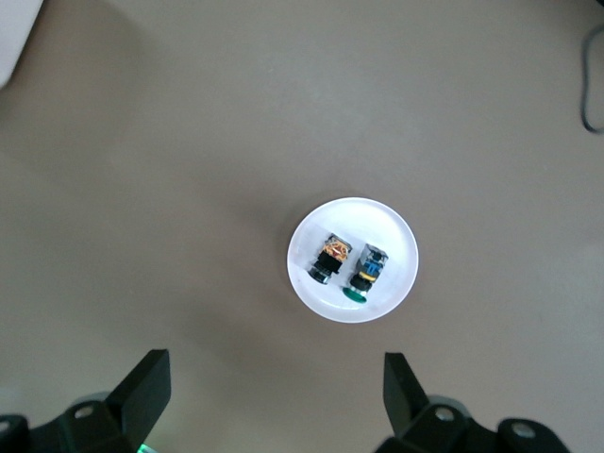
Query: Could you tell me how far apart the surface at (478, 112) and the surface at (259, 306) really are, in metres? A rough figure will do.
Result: 0.42 m
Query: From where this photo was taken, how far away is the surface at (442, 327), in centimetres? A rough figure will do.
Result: 55 cm
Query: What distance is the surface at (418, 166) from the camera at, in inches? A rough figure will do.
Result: 20 in
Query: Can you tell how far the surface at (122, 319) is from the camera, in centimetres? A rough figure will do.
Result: 57 cm
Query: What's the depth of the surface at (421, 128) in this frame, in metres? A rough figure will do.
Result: 0.50 m
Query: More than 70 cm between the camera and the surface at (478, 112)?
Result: no
